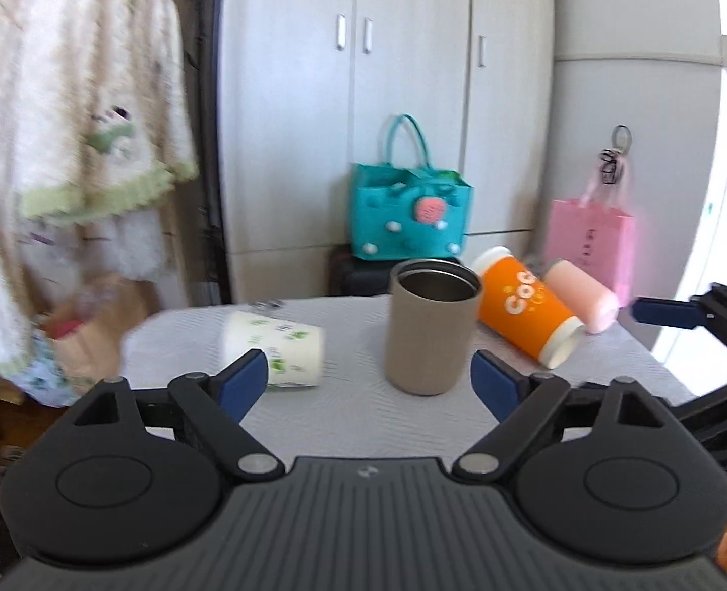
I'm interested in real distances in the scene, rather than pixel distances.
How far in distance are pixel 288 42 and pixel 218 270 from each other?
2.190ft

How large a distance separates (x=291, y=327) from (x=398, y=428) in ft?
0.401

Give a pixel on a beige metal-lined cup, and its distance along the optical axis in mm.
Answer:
(432, 326), 283 mm

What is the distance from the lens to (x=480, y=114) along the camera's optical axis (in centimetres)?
100.1

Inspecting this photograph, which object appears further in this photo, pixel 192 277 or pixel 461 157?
pixel 192 277

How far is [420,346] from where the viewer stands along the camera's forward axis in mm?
294

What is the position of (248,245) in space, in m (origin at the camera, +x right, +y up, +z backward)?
(-0.317, 0.135, -1.000)

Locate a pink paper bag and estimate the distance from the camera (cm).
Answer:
(593,243), 90.6 cm

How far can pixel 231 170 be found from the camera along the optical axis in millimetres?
889

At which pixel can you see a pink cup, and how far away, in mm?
(583, 296), 405 mm

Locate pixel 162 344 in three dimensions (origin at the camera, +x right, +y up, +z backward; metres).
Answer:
(-0.212, -0.054, -0.354)

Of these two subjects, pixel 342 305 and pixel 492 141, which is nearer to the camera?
pixel 342 305

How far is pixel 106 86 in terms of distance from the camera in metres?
0.447

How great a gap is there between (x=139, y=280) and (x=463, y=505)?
1.070 m

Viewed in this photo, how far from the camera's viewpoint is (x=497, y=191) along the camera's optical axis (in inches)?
45.23

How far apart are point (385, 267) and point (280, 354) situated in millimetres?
659

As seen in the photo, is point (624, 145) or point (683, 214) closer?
point (683, 214)

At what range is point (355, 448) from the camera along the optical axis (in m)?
0.272

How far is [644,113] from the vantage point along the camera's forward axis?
0.700 metres

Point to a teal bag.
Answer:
(409, 213)

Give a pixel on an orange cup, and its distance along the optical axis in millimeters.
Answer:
(528,308), 358 millimeters

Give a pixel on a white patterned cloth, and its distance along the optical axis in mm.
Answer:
(351, 409), 307 mm

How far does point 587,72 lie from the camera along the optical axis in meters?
0.870
